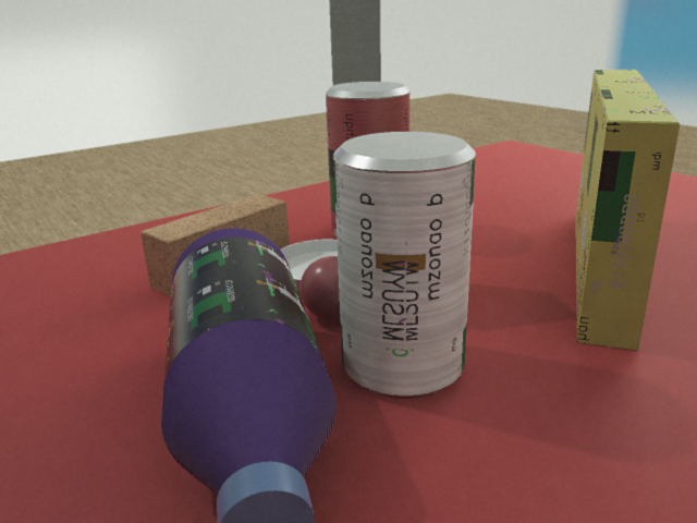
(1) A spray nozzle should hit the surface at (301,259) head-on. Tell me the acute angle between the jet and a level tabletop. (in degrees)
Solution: Approximately 88°.
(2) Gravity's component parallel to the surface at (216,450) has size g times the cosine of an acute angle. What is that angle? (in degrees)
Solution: Approximately 33°.
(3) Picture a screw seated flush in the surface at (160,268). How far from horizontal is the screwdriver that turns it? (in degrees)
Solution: Approximately 0°.
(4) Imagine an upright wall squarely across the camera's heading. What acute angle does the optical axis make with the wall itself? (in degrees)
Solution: Approximately 67°.
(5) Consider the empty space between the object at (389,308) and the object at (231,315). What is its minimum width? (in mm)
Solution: Approximately 17mm.
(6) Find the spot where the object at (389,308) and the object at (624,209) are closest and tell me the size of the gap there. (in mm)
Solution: Approximately 70mm.
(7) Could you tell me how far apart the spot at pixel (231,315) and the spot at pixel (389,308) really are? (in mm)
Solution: Approximately 75mm.
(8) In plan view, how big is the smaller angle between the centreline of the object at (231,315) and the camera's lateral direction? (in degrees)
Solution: Approximately 77°.
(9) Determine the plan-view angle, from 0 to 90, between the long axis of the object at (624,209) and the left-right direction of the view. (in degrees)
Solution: Approximately 71°.
